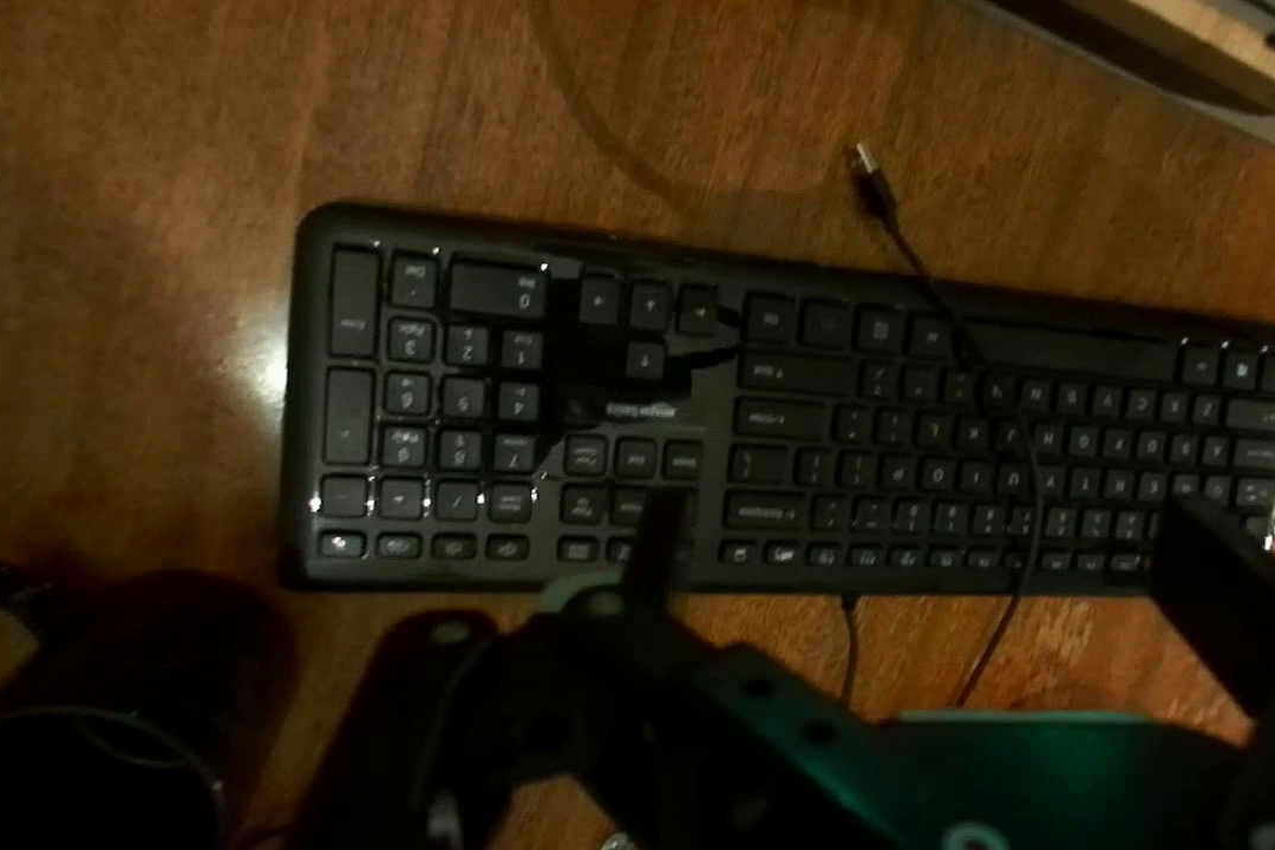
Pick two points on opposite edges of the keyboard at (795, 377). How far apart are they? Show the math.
True size ≈ 13.5 cm
Endpoints: (783, 590), (803, 263)
Apparent size = √((803 − 783)² + (590 − 263)²) = 328 px
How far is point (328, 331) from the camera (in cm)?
29.8
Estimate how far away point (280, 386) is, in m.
0.32
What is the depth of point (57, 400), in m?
0.30
